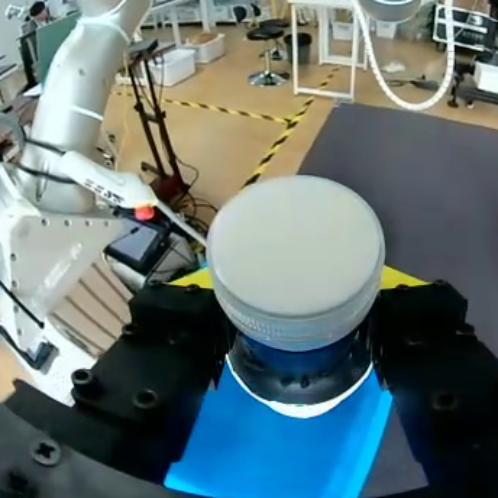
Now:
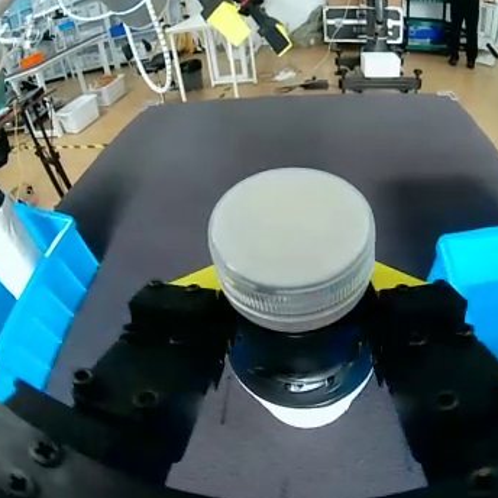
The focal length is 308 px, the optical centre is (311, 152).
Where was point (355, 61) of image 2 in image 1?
[466, 68]
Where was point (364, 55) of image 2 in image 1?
[479, 66]
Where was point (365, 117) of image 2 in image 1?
out of view
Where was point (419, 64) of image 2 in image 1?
out of view
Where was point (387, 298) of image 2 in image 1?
on the gripper
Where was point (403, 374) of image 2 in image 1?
on the gripper
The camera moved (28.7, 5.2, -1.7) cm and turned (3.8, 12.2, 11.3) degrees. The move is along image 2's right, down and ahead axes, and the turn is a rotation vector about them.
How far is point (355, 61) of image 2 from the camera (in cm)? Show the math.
Same point in image 1: (466, 68)
Lens distortion: too large to triangulate
Depth by eye ~ 271.7 cm
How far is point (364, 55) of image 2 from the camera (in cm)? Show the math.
Same point in image 1: (479, 66)
Lens distortion: too large to triangulate
Depth by eye ~ 231.0 cm
